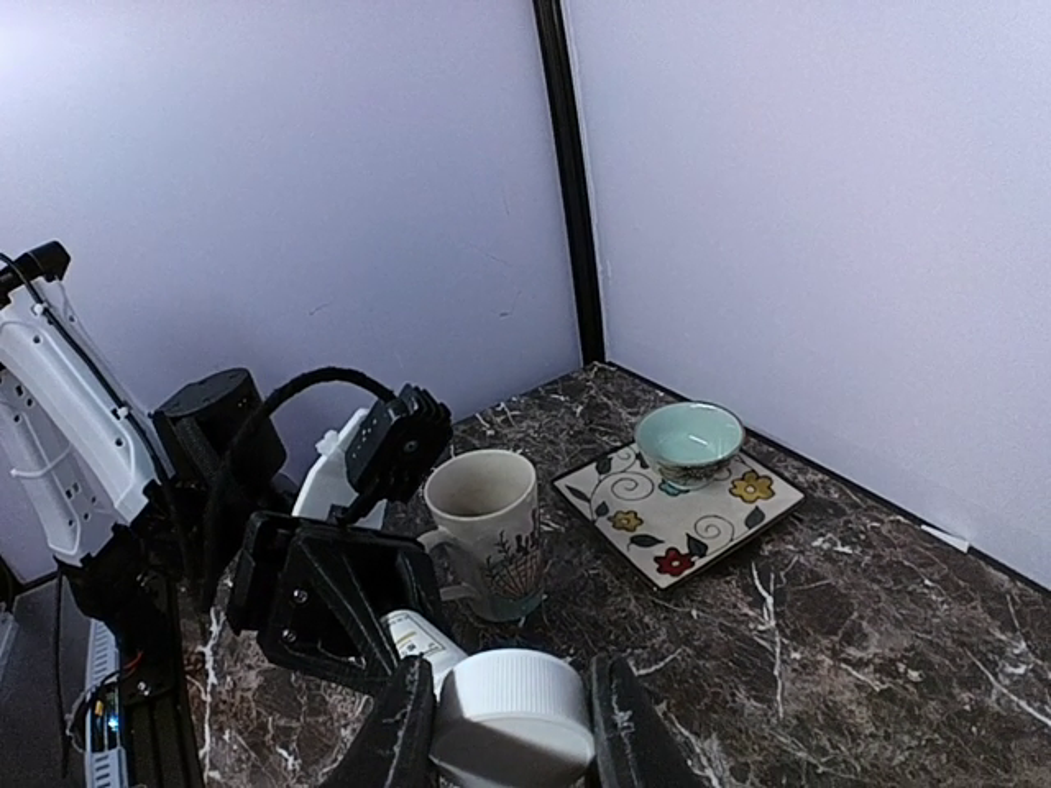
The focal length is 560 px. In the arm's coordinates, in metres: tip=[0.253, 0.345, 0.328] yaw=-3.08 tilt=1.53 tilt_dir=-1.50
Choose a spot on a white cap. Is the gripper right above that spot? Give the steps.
White cap: at (513, 723)
Going straight down, the gripper lands at: (512, 680)
Gap right in the picture ≈ 0.001 m
Gap up in the picture ≈ -0.014 m
Picture right, in the arm's axes = (cos(yaw), sin(yaw)) = (cos(-3.08), sin(-3.08)) = (-0.998, -0.062)
Picture up, in the arm's axes = (-sin(yaw), cos(yaw)) = (0.062, -0.998)
Move = gap right · picture right + gap up · picture up = 0.001 · (-0.998, -0.062) + (-0.014) · (0.062, -0.998) = (-0.002, 0.014) m
Goal = tip + move = (0.253, 0.345) + (-0.002, 0.014) = (0.251, 0.359) m
Distance to move = √((-0.002)² + 0.014²) = 0.014 m
Lined up (within 0.02 m)? 0.014 < 0.02, so yes
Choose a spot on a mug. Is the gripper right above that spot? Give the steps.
Mug: at (480, 496)
Going straight down, the gripper lands at: (512, 680)
Gap right in the picture ≈ -0.059 m
Gap up in the picture ≈ 0.336 m
Picture right, in the arm's axes = (cos(yaw), sin(yaw)) = (cos(-3.08), sin(-3.08)) = (-0.998, -0.062)
Picture up, in the arm's axes = (-sin(yaw), cos(yaw)) = (0.062, -0.998)
Move = gap right · picture right + gap up · picture up = -0.059 · (-0.998, -0.062) + 0.336 · (0.062, -0.998) = (0.080, -0.332) m
Goal = tip + move = (0.253, 0.345) + (0.080, -0.332) = (0.333, 0.013) m
Distance to move = √(0.080² + (-0.332)²) = 0.342 m
Lined up (within 0.02 m)? 0.342 ≥ 0.02, so no
